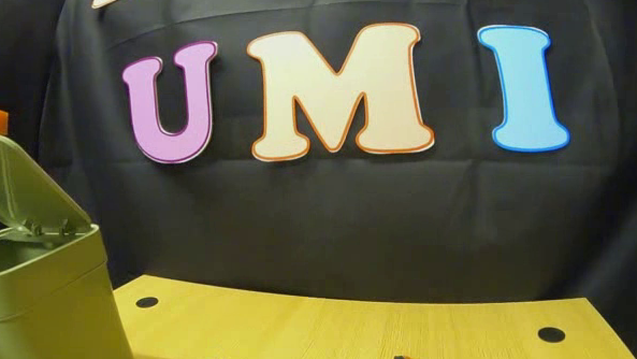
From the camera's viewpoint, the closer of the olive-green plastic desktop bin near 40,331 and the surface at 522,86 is the olive-green plastic desktop bin near 40,331.
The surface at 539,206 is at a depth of 597 millimeters.
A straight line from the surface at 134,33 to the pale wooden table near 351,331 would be 970 millimeters long.
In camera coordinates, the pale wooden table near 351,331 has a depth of 571 millimeters.
